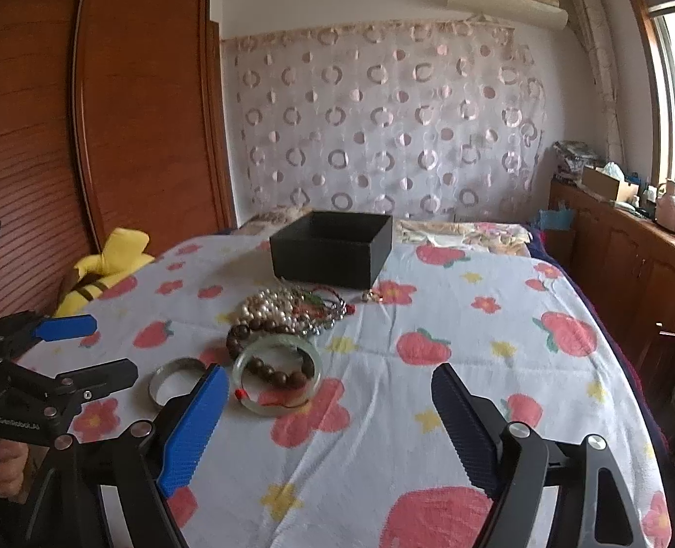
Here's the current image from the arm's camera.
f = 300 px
[request] Does the surface at (507, 447) lie beyond 2.6 centimetres of the camera? (Y/N)
[reply] Y
[request] How much farther from the viewer is the surface at (282, 150) than the surface at (115, 226) in centimeters? Digits only.
[reply] 135.2
[request] Quick one: depth of the surface at (377, 203) in centimeters? Digits only.
[reply] 217.7
[request] i need the depth for the surface at (117, 267)
[centimeters] Digits only.
[reply] 64.2
